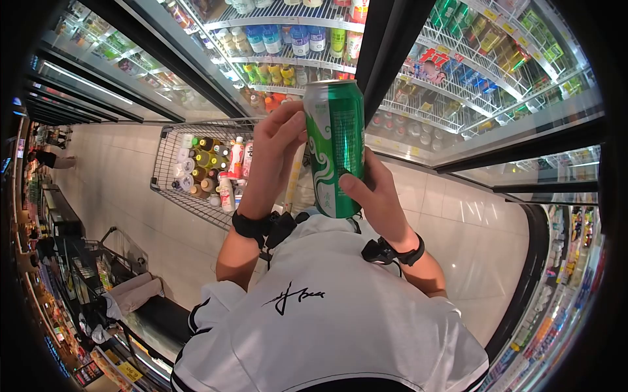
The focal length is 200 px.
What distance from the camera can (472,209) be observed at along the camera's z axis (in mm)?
2404

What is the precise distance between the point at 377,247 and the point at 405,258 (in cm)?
5.2

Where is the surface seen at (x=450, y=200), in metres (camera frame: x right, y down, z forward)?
(1.219, 0.092, 1.406)

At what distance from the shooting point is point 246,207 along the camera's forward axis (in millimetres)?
276

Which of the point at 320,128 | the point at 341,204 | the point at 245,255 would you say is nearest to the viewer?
the point at 320,128

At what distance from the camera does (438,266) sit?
0.31 m

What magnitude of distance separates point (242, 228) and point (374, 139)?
1.09m

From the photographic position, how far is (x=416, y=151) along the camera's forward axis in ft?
3.62

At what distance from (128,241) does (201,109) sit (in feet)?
6.06

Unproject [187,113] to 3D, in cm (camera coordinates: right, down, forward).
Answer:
(-90.9, -57.7, 124.2)

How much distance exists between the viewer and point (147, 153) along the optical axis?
5.068 feet

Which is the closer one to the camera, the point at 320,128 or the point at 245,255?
the point at 320,128

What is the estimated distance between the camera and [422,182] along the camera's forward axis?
1428 mm

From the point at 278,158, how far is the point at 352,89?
0.12m

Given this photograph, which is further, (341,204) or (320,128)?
(341,204)

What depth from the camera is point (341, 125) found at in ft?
0.61

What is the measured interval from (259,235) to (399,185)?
1.41 metres

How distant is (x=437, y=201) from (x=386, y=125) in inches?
33.31

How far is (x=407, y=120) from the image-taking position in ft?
3.40

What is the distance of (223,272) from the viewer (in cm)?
33.3

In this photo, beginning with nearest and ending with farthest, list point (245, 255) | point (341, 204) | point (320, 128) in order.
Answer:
point (320, 128) → point (341, 204) → point (245, 255)

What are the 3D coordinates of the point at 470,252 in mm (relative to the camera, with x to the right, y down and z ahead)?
(1573, 609, 1395)
